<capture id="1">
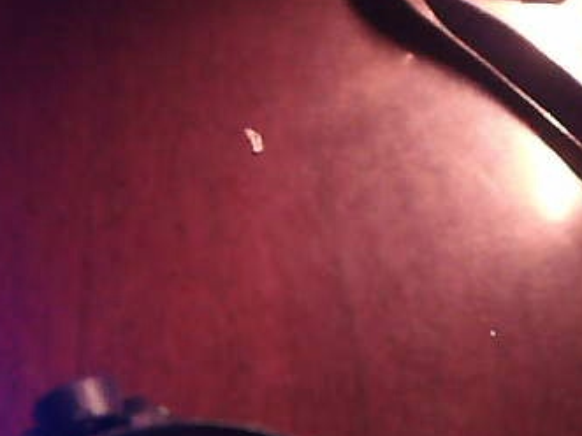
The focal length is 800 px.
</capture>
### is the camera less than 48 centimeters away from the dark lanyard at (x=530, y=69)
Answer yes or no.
yes

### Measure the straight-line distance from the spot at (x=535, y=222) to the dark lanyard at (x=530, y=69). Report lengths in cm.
4.6 centimeters

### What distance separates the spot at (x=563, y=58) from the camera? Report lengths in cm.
24.1 centimeters

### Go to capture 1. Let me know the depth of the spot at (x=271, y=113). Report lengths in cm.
22.4 centimeters

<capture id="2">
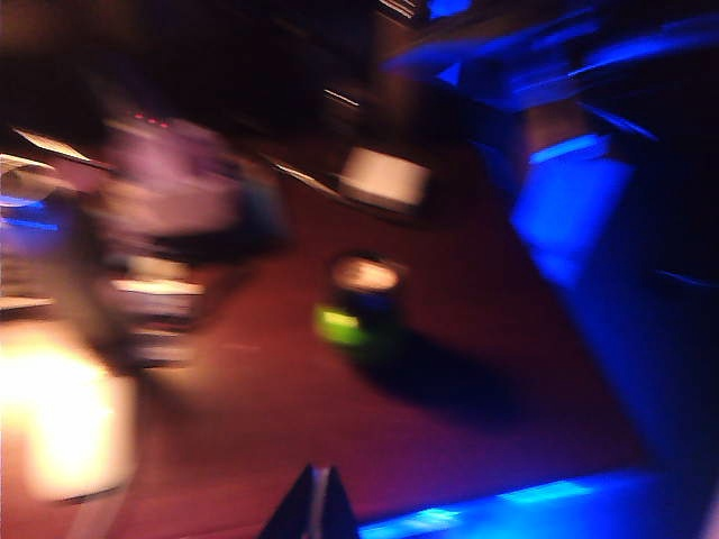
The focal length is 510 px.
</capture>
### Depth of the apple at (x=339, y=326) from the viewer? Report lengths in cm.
48.8 centimeters

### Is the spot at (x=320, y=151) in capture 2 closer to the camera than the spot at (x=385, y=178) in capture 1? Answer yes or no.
no

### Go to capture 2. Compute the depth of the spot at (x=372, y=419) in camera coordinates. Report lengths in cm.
49.9 centimeters

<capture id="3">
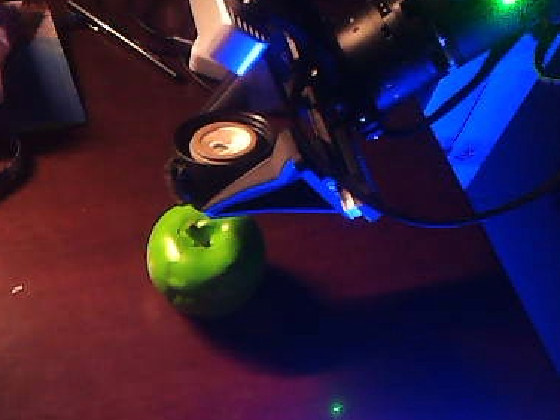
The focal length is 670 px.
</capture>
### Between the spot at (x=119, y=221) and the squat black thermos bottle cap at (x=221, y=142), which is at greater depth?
the spot at (x=119, y=221)

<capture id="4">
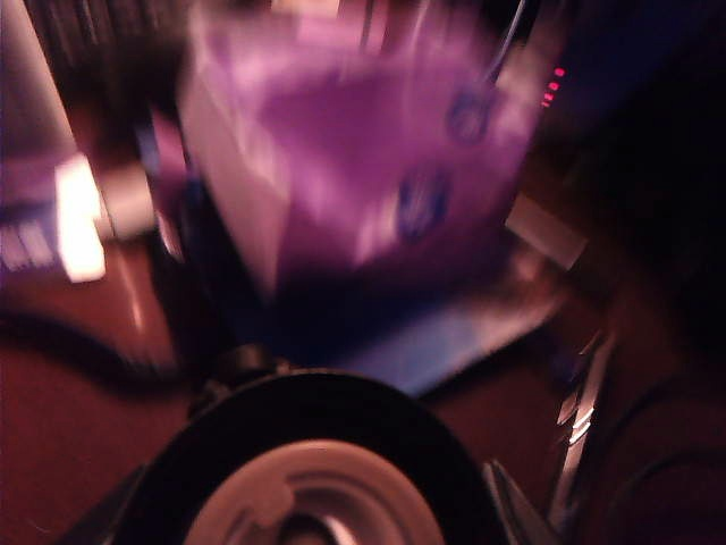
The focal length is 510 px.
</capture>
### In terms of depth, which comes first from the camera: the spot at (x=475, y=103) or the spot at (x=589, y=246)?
the spot at (x=475, y=103)

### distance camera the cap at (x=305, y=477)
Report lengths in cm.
8.2 centimeters

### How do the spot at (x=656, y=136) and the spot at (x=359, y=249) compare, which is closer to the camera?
the spot at (x=359, y=249)

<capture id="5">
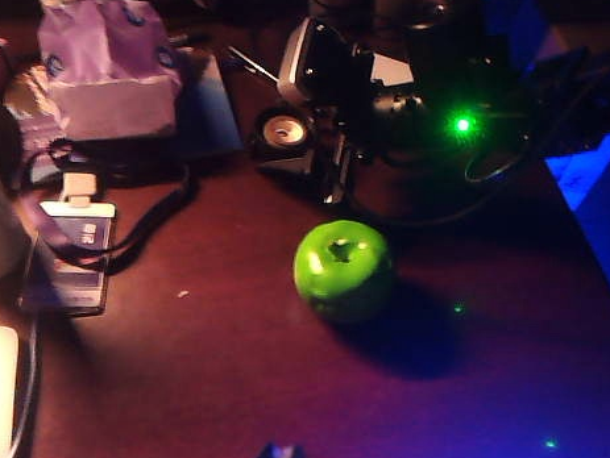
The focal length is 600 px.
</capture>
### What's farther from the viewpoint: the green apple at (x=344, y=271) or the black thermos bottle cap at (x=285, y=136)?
the black thermos bottle cap

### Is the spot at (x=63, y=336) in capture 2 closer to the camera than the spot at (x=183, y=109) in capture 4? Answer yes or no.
no

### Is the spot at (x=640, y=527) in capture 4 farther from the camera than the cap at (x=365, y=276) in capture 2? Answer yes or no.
no

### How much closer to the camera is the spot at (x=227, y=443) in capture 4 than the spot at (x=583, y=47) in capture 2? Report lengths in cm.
18.7 centimeters

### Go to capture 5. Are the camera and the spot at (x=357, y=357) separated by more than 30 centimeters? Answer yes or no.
yes

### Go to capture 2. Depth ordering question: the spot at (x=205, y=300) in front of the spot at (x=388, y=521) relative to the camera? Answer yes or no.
no

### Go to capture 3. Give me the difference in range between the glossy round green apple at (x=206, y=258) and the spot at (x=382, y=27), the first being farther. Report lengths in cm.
8.3 centimeters

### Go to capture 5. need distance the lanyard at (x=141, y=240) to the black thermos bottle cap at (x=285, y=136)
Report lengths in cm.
15.9 centimeters

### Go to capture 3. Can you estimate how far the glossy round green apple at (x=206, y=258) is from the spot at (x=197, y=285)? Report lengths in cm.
1.9 centimeters

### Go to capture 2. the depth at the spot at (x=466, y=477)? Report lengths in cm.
47.0 centimeters

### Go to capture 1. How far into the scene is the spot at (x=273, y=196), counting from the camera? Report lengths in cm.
21.5 centimeters

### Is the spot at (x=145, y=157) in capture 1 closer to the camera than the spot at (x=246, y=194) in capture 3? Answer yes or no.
yes

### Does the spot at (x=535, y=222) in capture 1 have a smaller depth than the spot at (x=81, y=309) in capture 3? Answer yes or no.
yes

